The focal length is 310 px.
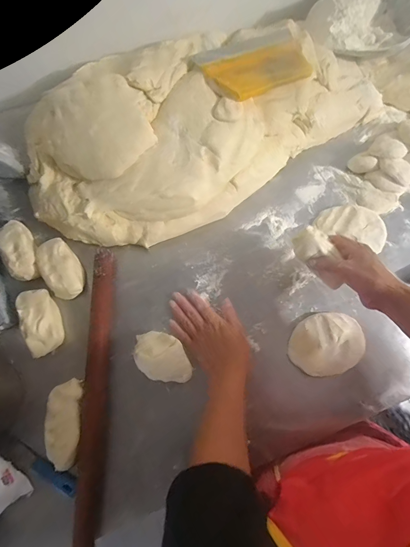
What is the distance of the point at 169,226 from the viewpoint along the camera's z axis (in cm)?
54.0

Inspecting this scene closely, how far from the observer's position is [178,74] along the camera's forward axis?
1.735 ft

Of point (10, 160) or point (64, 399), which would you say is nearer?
point (64, 399)

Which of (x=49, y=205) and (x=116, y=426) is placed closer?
(x=116, y=426)

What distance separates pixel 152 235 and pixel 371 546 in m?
0.461

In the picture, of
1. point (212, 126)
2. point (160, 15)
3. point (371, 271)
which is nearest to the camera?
point (371, 271)

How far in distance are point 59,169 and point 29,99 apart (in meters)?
0.195

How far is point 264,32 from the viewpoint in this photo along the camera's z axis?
562mm

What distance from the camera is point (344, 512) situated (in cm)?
22.6

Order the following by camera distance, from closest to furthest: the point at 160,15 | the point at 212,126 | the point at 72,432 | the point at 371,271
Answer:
the point at 371,271 → the point at 72,432 → the point at 212,126 → the point at 160,15

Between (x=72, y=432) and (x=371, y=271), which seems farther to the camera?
(x=72, y=432)

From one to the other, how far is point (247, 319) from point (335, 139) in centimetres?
39.4

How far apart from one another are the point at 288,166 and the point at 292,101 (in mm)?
113

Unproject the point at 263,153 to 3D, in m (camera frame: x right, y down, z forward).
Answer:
(0.104, -0.213, 0.556)

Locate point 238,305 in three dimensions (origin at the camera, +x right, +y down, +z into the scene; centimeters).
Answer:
(5.7, 5.5, 53.6)

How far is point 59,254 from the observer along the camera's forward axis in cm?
52.8

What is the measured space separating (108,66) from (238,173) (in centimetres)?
29.2

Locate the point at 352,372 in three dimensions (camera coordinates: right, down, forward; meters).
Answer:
(0.258, 0.174, 0.550)

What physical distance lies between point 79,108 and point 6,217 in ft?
0.811

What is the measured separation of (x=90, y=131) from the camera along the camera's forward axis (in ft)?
1.617

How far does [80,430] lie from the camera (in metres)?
0.462

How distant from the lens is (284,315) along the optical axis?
1.740 ft

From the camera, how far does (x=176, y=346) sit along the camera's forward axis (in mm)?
481
